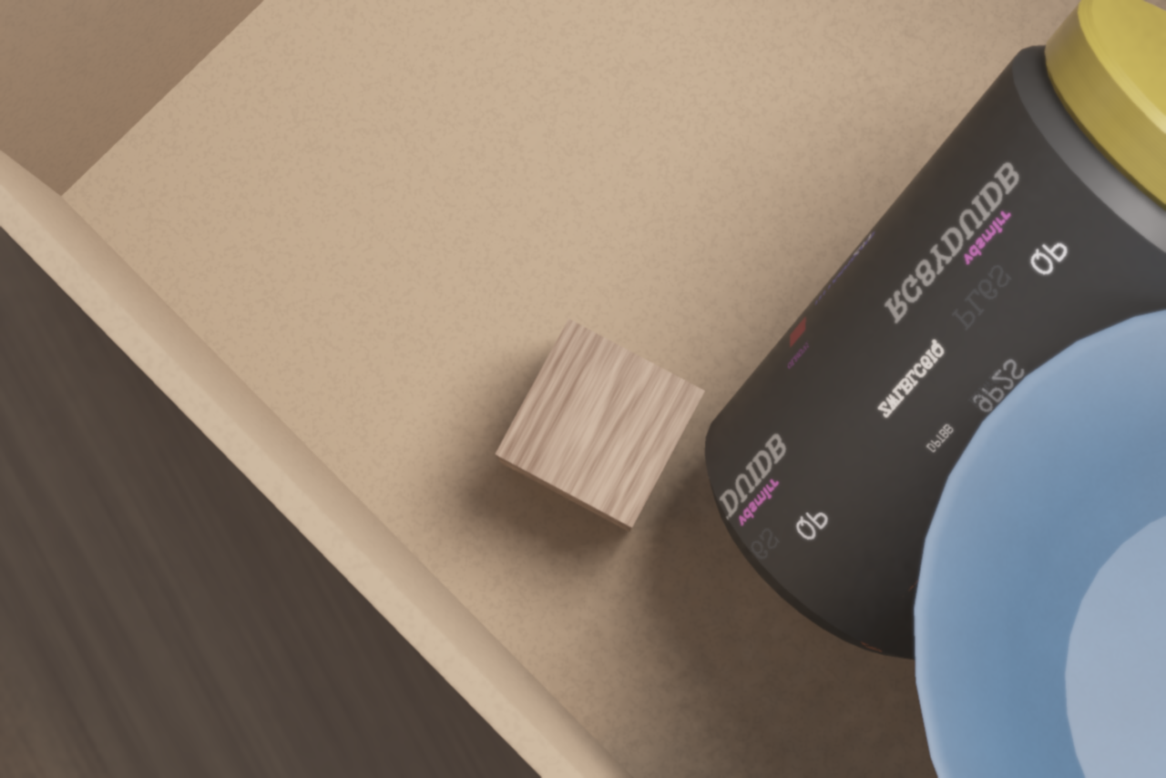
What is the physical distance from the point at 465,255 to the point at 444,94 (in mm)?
43

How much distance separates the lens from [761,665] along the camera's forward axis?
61.5cm

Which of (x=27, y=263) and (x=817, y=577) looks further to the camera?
(x=27, y=263)

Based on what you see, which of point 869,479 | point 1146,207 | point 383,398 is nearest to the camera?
point 1146,207

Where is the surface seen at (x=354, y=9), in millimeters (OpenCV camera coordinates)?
(-59, -99, 630)

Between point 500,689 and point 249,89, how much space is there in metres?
0.229

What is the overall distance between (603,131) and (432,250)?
0.177 ft

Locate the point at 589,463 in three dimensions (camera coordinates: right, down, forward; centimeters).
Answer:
(0.2, 1.8, 58.2)

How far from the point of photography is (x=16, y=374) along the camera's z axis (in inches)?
24.61

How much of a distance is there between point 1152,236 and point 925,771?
179 millimetres

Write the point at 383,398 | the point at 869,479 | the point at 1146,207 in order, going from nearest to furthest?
the point at 1146,207
the point at 869,479
the point at 383,398

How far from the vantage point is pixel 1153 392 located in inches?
19.37

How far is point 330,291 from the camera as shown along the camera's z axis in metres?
0.624

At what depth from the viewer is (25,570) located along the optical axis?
2.036 ft

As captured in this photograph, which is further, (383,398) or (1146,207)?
(383,398)

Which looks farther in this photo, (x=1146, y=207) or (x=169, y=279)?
(x=169, y=279)

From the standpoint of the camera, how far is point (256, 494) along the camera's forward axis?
622 mm

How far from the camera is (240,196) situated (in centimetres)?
62.6

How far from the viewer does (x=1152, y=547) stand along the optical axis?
49.0 centimetres

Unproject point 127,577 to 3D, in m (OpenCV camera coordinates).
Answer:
(-0.117, 0.048, 0.620)

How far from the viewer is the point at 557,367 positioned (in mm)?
584

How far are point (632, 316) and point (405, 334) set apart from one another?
0.059 meters

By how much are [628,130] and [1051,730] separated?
22.3 cm
